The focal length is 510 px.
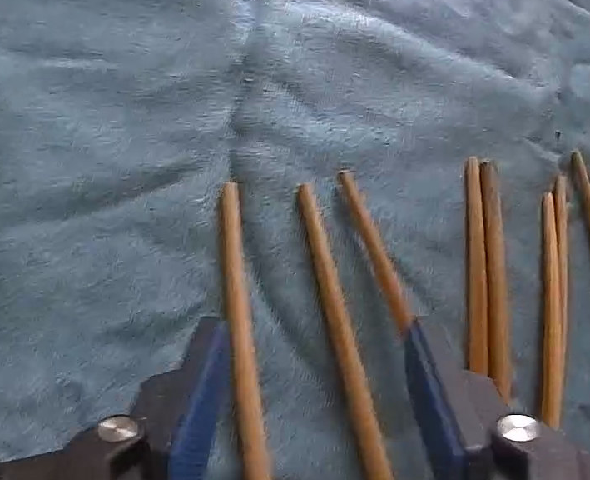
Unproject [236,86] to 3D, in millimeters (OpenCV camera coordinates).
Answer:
(-24, -63, 203)

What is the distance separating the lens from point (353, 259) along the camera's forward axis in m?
0.193

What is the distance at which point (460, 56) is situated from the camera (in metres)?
0.242

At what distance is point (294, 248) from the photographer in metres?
0.188

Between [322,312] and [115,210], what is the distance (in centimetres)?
8.3

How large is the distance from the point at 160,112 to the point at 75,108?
3.4cm

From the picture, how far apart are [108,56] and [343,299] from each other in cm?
13.6

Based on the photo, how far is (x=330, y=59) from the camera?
0.720 ft

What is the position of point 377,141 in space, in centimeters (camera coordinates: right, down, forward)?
(3.5, -4.2, 21.2)

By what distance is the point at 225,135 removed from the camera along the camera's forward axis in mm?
195

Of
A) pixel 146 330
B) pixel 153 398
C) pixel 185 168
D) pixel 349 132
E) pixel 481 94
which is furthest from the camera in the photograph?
pixel 481 94

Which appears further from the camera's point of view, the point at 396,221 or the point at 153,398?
the point at 396,221

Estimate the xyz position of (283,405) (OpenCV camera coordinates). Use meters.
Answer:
(-0.004, 0.057, 0.170)

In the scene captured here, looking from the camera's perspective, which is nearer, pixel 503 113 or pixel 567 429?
pixel 567 429

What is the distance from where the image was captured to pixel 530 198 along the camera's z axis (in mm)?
225

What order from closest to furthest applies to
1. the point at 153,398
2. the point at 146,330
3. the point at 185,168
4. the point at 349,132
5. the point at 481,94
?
the point at 153,398 → the point at 146,330 → the point at 185,168 → the point at 349,132 → the point at 481,94

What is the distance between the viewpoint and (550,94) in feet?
0.821

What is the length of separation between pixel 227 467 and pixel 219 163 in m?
0.110

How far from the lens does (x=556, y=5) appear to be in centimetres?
28.2

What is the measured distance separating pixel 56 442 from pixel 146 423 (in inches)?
3.36

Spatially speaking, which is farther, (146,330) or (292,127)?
(292,127)

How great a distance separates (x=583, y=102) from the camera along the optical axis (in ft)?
0.843

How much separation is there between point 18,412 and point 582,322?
23.6 cm
